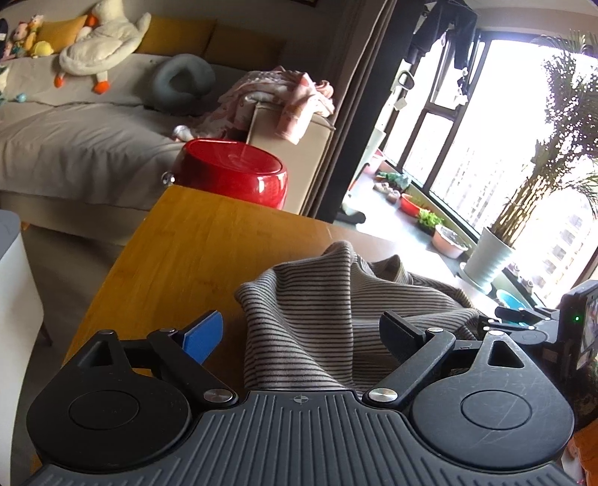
Depth reading at the sofa at (75, 142) in millimeters? Write numbers in words. six hundred thirty-nine millimetres
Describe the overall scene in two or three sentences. A living room is seen at a tilt, with a dark gripper in front of a wooden table that has a striped garment lying on it. Behind the table are a glossy red stool and a covered sofa with cushions and soft toys. On the right, a bright windowed area holds plants and hanging laundry.
the depth at the red glossy stool at (236, 170) in millimeters? Write numbers in words. four hundred seventy-five millimetres
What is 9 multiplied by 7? It is 63.
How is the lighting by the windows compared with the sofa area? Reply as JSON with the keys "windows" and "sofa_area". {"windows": "very bright, overexposed", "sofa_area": "dimmer"}
distance camera the wooden table at (194, 239)
Report lengths in millimeters. Write numbers in words. three hundred twenty-five millimetres
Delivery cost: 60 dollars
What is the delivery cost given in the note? The delivery cost is 60 dollars.
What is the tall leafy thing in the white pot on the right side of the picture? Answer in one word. Plant
